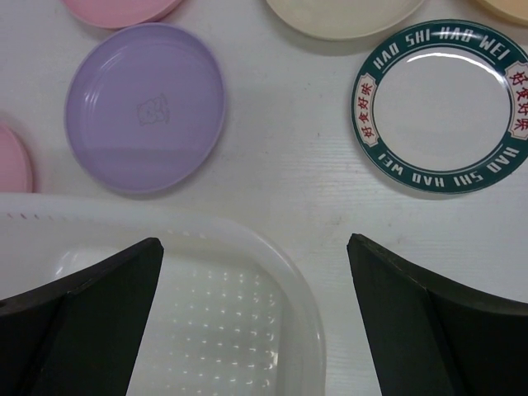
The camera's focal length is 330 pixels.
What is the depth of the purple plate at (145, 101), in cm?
38.4
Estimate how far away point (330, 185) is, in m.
0.348
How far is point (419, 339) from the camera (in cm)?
8.1
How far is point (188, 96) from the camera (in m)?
0.383
